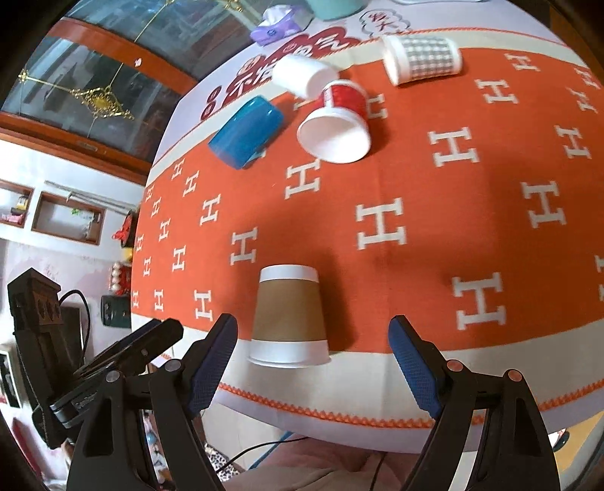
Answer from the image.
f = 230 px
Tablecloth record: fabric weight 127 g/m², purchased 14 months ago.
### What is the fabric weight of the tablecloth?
The tablecloth's fabric weight is 127 g/m².

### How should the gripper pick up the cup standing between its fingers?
Close the fingers gently around its sides so that it doesn't get crushed.

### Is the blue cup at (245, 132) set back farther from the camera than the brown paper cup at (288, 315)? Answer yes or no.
Yes

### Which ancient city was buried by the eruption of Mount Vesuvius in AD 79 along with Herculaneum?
Pompeii was buried by that eruption.

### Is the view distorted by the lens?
Yes, it looks like a wide-angle view, with the room curving and tilting and dark corners around the frame.

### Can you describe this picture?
A black two-fingered gripper is positioned around a cup on a table with a patterned cloth, with several more cups lying further back.

